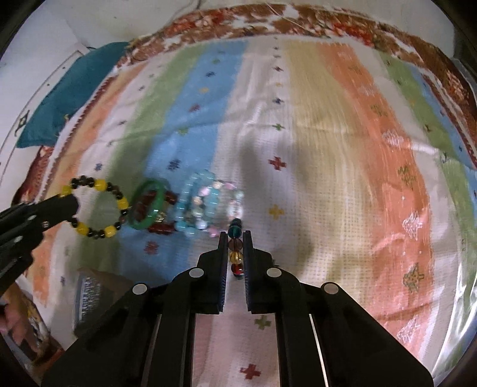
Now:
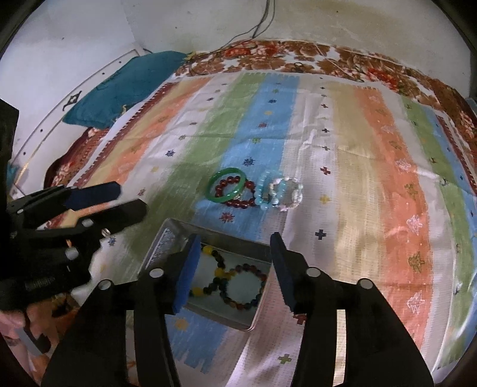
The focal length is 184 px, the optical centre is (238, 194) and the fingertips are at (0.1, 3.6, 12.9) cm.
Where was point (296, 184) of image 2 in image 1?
[232, 192]
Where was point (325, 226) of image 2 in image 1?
[278, 255]
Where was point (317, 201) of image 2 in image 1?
[265, 215]
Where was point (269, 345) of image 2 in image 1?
out of view
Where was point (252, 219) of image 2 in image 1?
[179, 250]
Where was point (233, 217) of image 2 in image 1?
[158, 248]
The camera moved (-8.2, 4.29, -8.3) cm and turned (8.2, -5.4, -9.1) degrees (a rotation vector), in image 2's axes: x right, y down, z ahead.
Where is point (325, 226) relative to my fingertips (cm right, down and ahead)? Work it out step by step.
Match in image 1: (278, 255)
Lens distortion: small
Without the rotation = (278, 255) rotated by (-8.2, 5.4, 9.1) degrees = (286, 295)
Shift in y = 295 - 226 = 69 px
Pixels from centre = 295 - 194 = 101 px
Depth = (focal length · move down - pixels from centre · move ahead) / shift = (184 · 4.29 - 101 · (-8.3)) / 69 = (789.36 - (-838.3)) / 69 = 1627.66 / 69 = 23.6 cm
Right of the camera ≈ 12.4 cm
Down from the camera ≈ 4.6 cm
From the fingertips = (right, down, depth) - fingertips = (12.4, 4.6, 23.6) - (0.1, 3.6, 12.9) = (12.3, 1.0, 10.7) cm
Between the fingers? no
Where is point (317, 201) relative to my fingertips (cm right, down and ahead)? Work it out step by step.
Match in image 1: (265, 215)
Lens distortion: small
Without the rotation = (265, 215) rotated by (-8.2, 5.4, 9.1) degrees = (278, 249)
Shift in y = 249 - 201 = 48 px
Pixels from centre = 249 - 194 = 55 px
Depth = (focal length · move down - pixels from centre · move ahead) / shift = (184 · 4.29 - 55 · (-8.3)) / 48 = (789.36 - (-456.5)) / 48 = 1245.86 / 48 = 26.0 cm
Right of the camera ≈ 12.0 cm
Down from the camera ≈ 1.0 cm
From the fingertips = (right, down, depth) - fingertips = (12.0, 1.0, 26.0) - (0.1, 3.6, 12.9) = (11.9, -2.6, 13.1) cm
Between the fingers? no
